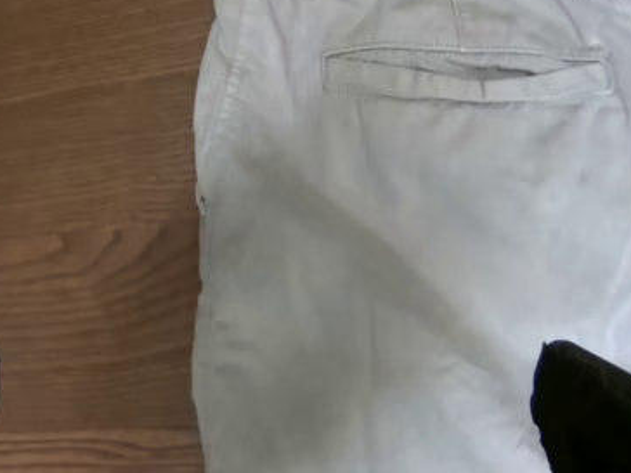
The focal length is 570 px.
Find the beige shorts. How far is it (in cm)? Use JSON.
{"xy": [507, 115], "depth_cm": 30.9}
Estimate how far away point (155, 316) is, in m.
0.34
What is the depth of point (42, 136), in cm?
35.5
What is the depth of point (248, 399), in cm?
33.0
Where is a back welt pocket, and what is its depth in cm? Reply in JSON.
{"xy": [396, 71], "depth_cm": 31.9}
